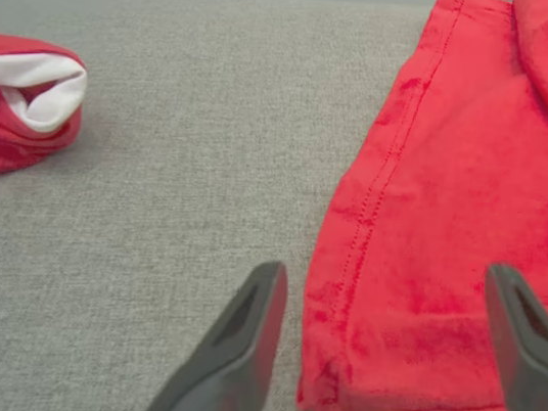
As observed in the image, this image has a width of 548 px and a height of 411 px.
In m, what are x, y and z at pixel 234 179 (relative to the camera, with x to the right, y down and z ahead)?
(-0.015, -0.011, 0.214)

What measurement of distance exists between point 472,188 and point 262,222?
3.31 inches

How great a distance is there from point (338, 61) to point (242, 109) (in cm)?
7.4

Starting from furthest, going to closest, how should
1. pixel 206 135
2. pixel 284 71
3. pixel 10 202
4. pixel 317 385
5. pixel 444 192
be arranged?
1. pixel 284 71
2. pixel 206 135
3. pixel 10 202
4. pixel 444 192
5. pixel 317 385

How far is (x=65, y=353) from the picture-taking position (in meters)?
0.160

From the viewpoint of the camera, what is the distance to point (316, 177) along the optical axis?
8.39 inches

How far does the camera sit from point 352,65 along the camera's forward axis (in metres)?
0.290

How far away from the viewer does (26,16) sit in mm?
369

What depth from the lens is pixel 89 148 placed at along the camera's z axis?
23.4cm

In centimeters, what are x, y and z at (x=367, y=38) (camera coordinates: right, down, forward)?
(6.0, -10.7, 32.3)

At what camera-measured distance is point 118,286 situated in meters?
0.177

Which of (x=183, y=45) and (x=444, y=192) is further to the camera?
(x=183, y=45)

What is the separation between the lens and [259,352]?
0.277 ft

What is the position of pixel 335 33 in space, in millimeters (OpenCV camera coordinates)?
(41, -111, 329)

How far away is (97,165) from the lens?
0.225 m

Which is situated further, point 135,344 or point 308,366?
point 135,344

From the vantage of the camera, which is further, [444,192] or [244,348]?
[444,192]

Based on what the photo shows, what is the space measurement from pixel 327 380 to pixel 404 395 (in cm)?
2.3

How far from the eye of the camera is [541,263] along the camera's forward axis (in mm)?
165

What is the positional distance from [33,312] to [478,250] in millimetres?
151

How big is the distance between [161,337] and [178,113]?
0.125m

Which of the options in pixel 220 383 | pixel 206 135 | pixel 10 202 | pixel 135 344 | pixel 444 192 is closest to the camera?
pixel 220 383

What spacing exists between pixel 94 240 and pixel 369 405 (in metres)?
0.116
